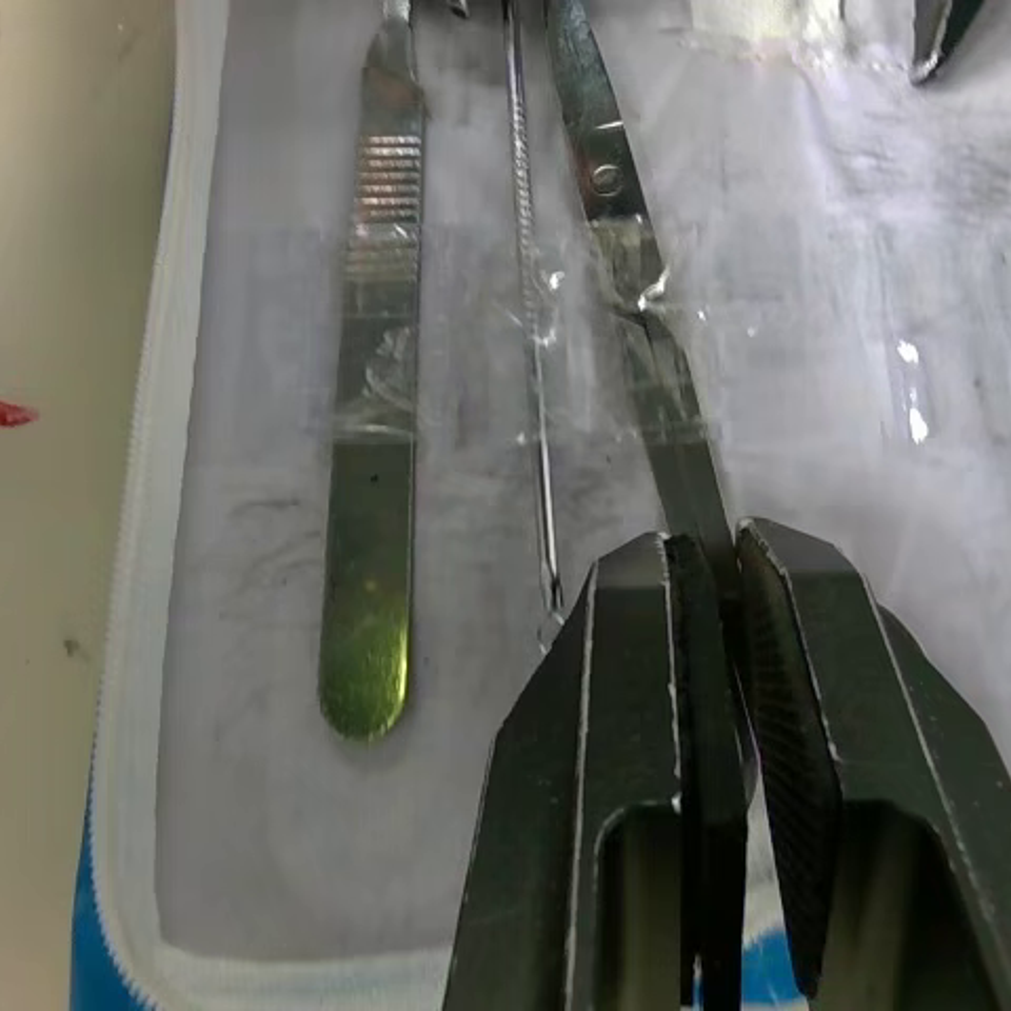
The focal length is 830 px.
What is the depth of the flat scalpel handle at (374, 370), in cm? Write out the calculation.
True size: about 1.1 cm
Edges: (337, 369), (414, 372)
Size in pixels = sqrt((414 - 337)^2 + (372 - 369)^2) = 77 px
Distance = focal length * true size / size in pixels = 830 * 1.1 / 77 = 11.9 cm
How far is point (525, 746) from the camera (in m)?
0.06
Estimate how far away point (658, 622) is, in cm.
7.4
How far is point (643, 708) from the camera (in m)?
0.06
